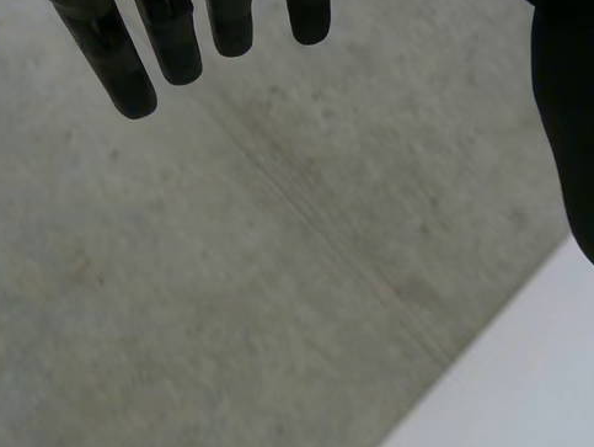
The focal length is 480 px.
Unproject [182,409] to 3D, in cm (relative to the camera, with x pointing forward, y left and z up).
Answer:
(57.3, 13.3, -21.7)

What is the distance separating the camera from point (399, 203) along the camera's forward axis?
64.0 centimetres

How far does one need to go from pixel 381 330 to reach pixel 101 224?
0.370m

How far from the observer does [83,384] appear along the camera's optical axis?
567 mm

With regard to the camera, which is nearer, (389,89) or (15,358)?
(15,358)

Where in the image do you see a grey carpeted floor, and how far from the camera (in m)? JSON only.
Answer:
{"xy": [172, 287], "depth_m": 0.593}

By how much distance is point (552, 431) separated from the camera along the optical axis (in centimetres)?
36.0

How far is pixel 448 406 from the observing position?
52.7 centimetres

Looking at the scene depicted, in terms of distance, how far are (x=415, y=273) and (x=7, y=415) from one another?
0.505 m

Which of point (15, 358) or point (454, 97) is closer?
point (15, 358)

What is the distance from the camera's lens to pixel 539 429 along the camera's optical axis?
1.231 ft

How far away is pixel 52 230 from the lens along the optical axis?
58.9 cm

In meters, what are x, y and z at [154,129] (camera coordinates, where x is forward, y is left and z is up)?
(0.622, 0.181, 0.119)

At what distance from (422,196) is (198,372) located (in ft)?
1.190

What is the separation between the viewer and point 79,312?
0.578 metres

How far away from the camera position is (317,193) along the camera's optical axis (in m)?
0.631

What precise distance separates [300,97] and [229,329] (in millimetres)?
315

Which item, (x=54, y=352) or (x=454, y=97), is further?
(x=454, y=97)
